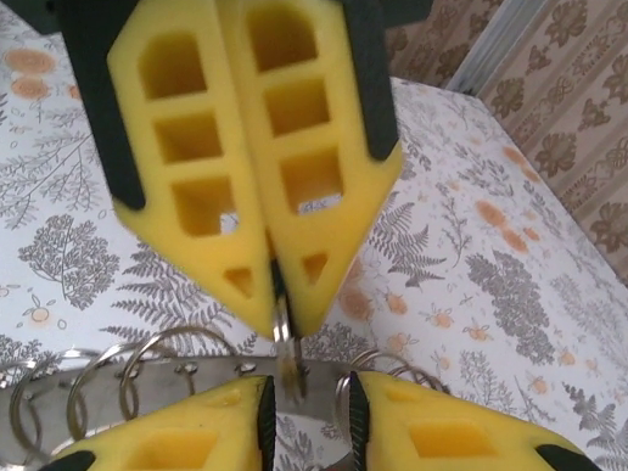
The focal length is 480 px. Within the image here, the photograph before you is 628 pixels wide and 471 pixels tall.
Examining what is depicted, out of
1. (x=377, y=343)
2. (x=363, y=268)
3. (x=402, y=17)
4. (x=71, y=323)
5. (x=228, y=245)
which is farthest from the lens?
(x=363, y=268)

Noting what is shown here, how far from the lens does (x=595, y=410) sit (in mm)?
406

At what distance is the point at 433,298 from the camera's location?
16.42 inches

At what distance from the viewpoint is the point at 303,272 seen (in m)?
0.087

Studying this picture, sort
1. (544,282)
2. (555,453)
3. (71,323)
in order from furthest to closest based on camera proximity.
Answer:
1. (544,282)
2. (71,323)
3. (555,453)

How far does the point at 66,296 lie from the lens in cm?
28.9

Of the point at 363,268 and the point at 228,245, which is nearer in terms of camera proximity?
the point at 228,245

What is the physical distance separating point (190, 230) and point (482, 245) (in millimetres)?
461

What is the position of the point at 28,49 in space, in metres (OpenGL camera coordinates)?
(-0.264, 0.172, -0.424)

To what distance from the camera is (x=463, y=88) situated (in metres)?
0.839

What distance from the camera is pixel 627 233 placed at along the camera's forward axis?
0.603 meters

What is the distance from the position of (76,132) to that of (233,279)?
1.166ft

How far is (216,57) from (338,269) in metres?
0.042

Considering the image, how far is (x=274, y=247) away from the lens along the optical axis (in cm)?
8.6

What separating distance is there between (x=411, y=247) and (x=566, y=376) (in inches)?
6.82

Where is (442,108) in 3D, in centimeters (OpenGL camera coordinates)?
(18.9, 18.6, -69.2)

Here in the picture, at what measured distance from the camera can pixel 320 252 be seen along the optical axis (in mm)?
86

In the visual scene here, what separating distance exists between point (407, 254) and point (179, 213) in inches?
14.78

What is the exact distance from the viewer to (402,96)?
668mm

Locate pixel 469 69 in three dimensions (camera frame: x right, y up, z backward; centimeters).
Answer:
(27.0, 28.8, -81.6)

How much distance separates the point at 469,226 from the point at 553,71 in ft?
1.194

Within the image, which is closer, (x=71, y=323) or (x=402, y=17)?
(x=402, y=17)

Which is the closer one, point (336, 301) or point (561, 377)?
point (336, 301)
